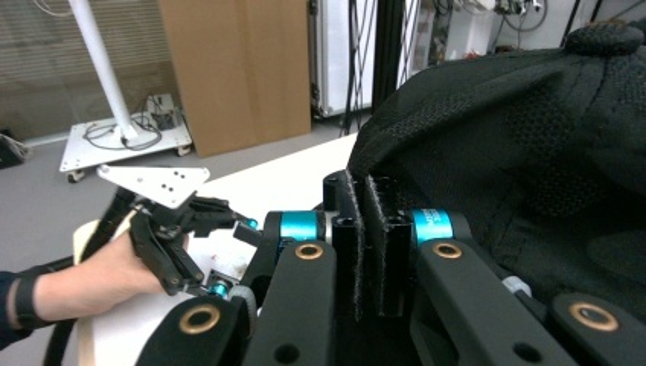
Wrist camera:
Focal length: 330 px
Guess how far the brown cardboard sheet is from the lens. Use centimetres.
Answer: approximately 184.2 cm
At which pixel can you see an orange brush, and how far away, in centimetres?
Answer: I can't find the orange brush in this picture.
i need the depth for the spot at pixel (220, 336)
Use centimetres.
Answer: approximately 5.0 cm
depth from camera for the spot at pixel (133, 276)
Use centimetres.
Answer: approximately 33.2 cm
